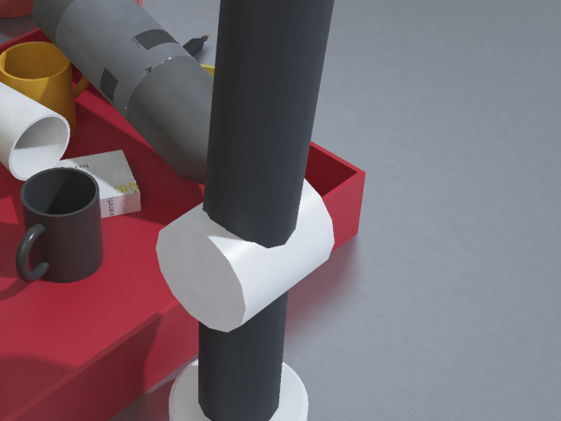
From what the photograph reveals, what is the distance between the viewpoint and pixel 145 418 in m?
0.871

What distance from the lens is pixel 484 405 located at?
89.9 centimetres

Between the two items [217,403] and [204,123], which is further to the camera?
[204,123]

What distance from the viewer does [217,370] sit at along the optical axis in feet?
2.579

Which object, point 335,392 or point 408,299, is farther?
point 408,299

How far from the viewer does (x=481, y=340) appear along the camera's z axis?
37.60 inches

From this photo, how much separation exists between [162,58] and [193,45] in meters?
0.250

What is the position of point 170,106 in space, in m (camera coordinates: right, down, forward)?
(-0.100, -0.095, 0.995)

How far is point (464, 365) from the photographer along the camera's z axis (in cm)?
93.2

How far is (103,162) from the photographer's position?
1.070 m

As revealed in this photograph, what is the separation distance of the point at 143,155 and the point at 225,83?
1.668 feet

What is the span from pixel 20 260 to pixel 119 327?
102mm

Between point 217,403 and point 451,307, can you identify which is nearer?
point 217,403

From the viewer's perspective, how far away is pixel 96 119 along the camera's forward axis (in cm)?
116.5

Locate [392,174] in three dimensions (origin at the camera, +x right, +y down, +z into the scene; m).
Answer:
(0.114, -0.036, 1.125)

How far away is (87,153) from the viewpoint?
3.675 ft

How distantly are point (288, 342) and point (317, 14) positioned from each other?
16.29 inches
